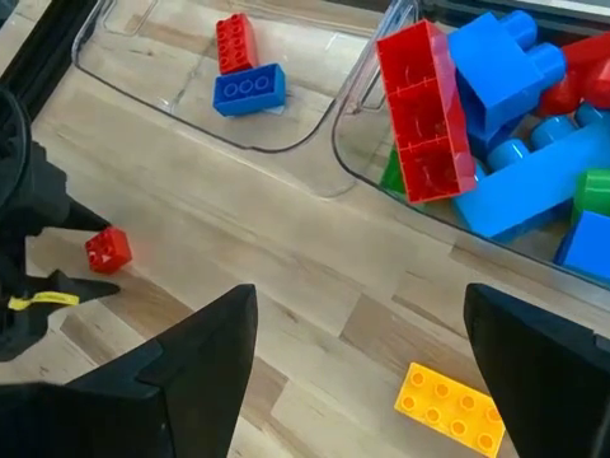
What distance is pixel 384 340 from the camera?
29.6cm

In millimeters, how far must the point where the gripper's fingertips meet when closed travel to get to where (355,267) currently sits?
212

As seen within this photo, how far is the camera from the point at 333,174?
350 millimetres

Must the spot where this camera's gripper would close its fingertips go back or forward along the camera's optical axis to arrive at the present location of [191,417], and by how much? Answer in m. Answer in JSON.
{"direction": "back", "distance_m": 0.040}

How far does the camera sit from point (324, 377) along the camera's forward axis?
0.997ft

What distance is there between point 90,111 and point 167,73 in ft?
0.35

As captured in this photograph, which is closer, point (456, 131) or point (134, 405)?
point (134, 405)

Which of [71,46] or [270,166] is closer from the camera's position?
[270,166]

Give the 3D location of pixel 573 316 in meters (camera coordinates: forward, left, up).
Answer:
(0.257, -0.174, -0.056)

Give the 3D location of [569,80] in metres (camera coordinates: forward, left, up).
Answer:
(0.258, -0.172, 0.096)

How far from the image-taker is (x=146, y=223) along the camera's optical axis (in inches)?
16.07

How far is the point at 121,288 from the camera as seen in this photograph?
1.299 feet

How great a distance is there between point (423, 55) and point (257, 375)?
0.25 m

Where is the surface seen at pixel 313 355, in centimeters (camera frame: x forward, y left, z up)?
(31.1, -0.7, -9.5)

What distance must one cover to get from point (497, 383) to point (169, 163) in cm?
38.9

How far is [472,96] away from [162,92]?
13.06 inches

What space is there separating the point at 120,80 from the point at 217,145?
17.8cm

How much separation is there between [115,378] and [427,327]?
0.26 m

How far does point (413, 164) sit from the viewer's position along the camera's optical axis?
0.23 metres

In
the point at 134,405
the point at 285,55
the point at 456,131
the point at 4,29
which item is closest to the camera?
the point at 134,405

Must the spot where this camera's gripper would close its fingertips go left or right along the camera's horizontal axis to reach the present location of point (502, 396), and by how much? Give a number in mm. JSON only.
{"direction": "right", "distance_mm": 27}

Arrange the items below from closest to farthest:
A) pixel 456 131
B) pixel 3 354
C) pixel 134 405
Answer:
pixel 134 405
pixel 456 131
pixel 3 354

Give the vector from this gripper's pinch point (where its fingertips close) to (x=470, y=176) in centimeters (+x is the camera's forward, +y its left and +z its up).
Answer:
(13.1, -8.2, 5.0)

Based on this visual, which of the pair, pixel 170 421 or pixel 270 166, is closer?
pixel 170 421

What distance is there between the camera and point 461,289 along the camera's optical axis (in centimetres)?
28.7

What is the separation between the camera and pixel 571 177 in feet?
0.80

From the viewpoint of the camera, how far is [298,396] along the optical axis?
307 millimetres
